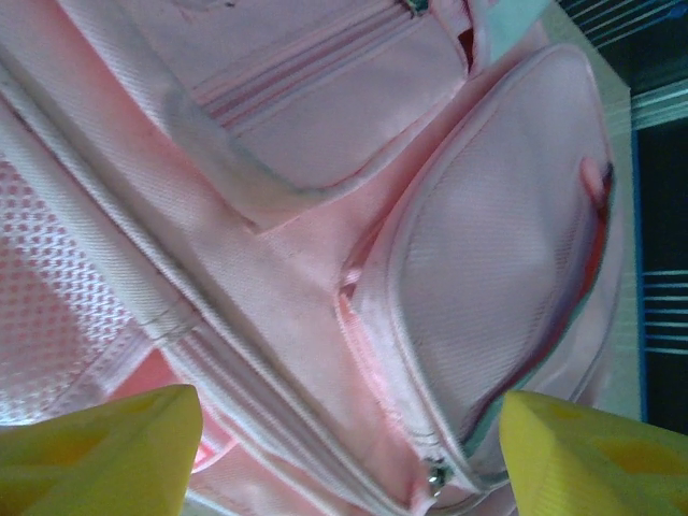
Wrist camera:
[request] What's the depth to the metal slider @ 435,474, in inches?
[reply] 5.9
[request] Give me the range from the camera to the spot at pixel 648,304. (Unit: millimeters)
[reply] 608
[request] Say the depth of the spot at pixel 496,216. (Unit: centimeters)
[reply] 16.2
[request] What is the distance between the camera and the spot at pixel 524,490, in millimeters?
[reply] 83
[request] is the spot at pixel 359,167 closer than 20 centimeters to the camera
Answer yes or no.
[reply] yes
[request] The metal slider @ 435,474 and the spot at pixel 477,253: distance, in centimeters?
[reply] 8.1
